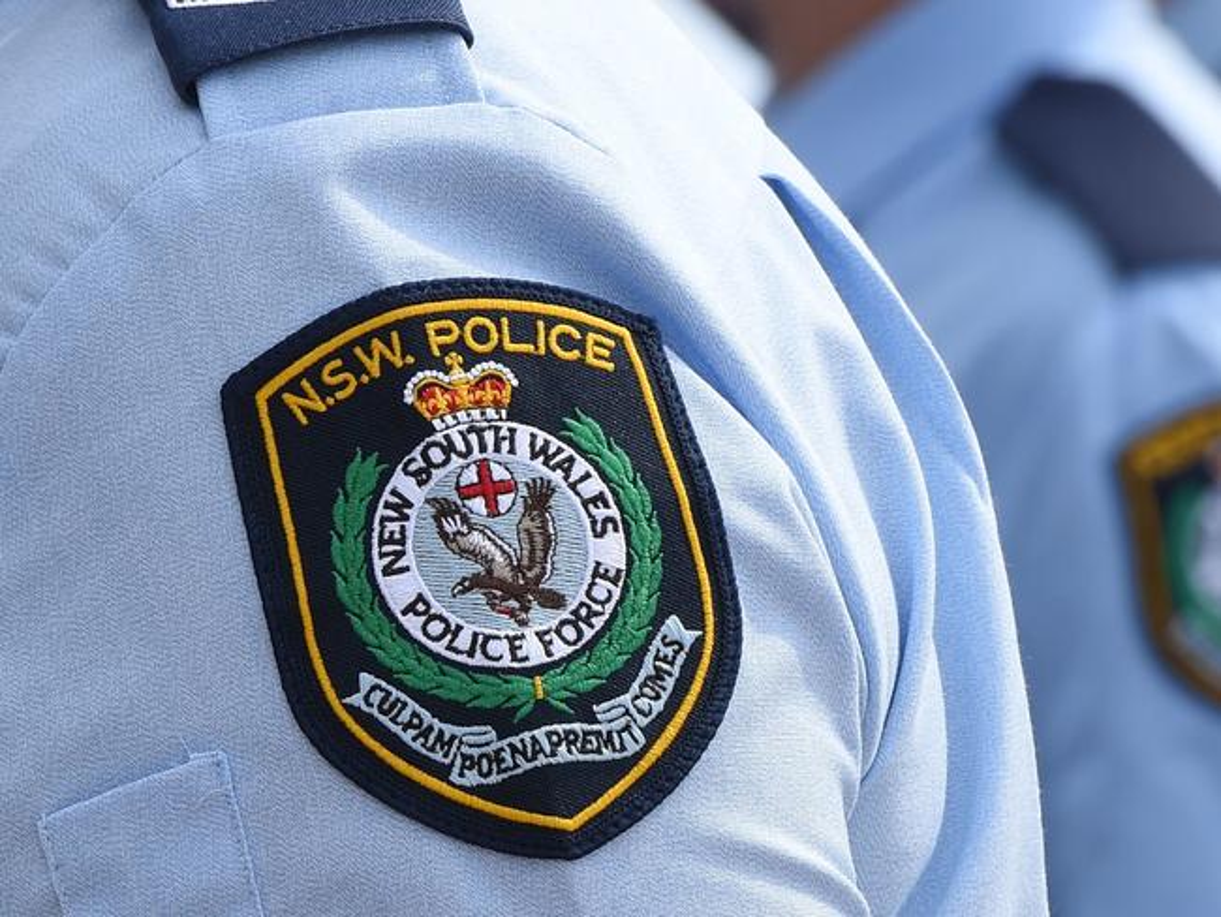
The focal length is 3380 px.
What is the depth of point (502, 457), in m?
0.611
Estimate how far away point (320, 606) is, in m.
0.603
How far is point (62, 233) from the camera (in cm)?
61.5
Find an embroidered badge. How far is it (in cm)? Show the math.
Position in the image: (489, 559)
Endpoints: (376, 294), (607, 835)
Apparent size = √((607 − 376)² + (835 − 294)²) = 588 px
Real size ≈ 10.6 cm
Distance from the camera = focal length × real size / apparent size = 3380 × 10.6 / 588 = 60.9 cm
